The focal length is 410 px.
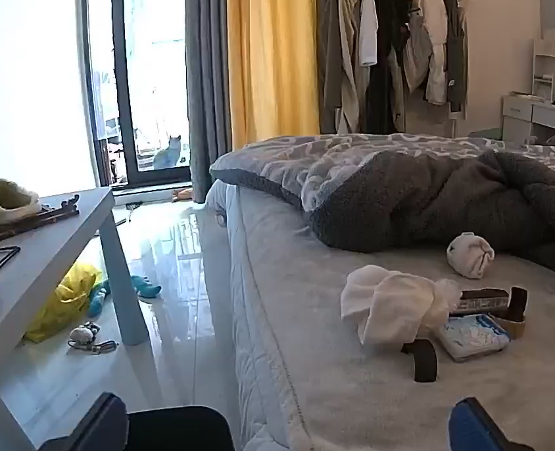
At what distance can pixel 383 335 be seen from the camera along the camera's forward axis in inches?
13.36

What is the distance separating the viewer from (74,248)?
0.69 m

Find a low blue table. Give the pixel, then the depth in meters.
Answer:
[6,329], 0.432 meters

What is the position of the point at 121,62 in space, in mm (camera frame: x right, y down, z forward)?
(-943, -1024, 2211)

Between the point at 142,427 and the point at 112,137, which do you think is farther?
the point at 112,137

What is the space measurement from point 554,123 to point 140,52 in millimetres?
2477

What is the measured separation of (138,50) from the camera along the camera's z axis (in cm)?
223.2

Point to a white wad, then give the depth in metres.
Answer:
[471, 255], 0.515 metres

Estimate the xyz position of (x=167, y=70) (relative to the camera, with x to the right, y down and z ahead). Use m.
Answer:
(-0.670, -0.970, 2.305)

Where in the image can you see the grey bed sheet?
(485, 407)

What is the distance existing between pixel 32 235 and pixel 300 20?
1.78m

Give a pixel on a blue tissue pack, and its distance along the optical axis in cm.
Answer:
(477, 338), 34.8 cm

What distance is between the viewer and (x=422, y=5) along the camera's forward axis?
1.85 metres

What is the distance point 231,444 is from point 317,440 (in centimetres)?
27.8

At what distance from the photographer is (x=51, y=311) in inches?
45.09

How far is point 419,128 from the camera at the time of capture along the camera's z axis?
7.633 feet

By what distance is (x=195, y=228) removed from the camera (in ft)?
6.38

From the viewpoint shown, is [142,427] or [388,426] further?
[142,427]

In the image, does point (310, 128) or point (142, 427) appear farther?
point (310, 128)

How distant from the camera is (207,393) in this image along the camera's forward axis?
908mm

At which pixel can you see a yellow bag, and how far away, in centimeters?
[69,302], 118.5 centimeters

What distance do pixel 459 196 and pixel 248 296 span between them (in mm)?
344
